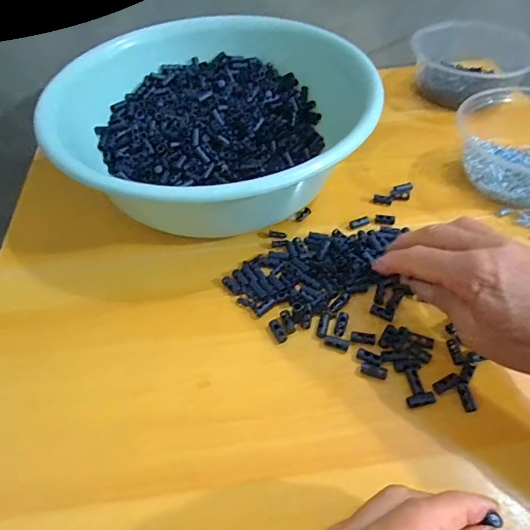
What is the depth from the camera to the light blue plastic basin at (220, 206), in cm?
43.7
